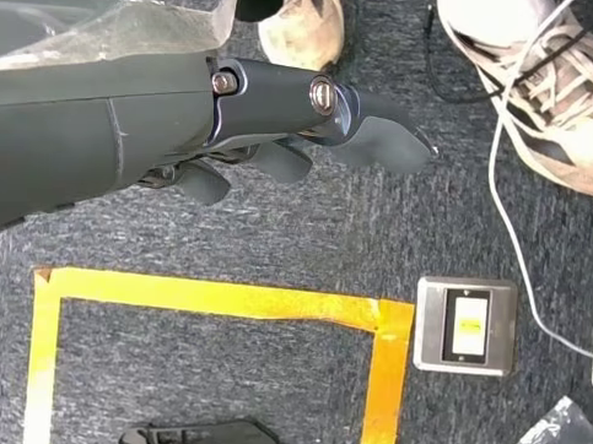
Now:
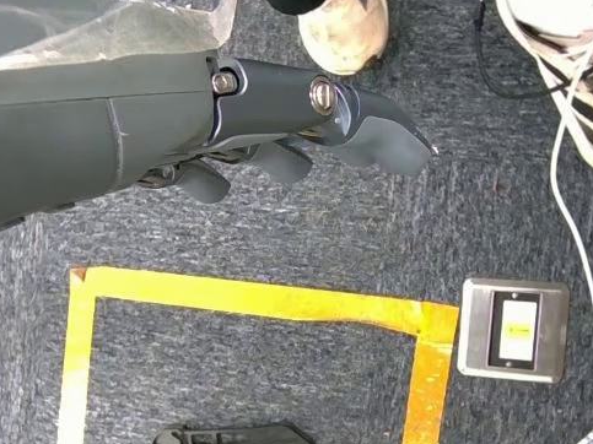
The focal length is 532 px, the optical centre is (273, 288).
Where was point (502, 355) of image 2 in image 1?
[455, 350]
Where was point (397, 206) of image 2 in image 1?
[354, 207]
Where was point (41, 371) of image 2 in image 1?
[6, 372]
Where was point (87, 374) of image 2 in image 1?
[53, 375]
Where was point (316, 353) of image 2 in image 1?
[278, 351]
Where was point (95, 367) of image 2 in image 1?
[60, 367]
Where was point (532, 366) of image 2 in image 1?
[483, 360]
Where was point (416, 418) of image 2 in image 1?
[375, 412]
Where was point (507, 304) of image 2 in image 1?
[459, 301]
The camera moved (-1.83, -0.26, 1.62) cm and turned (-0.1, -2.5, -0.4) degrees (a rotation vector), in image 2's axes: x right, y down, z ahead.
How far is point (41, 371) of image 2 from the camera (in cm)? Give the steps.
Same point in image 1: (6, 372)
Lens distortion: small
With the camera's turn undone = (6, 372) rotated by (0.1, 2.5, 0.4) degrees = (34, 368)
Disparity in x = 34 - 41 = -7 px, too small to triangulate
Depth: about 74.9 cm
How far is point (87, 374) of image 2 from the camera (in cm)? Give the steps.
Same point in image 1: (53, 375)
Lens distortion: small
With the camera's turn undone = (53, 375) rotated by (0.1, 2.5, 0.4) degrees = (79, 371)
Disparity in x = 79 - 87 = -8 px, too small to triangulate
Depth: about 73.1 cm
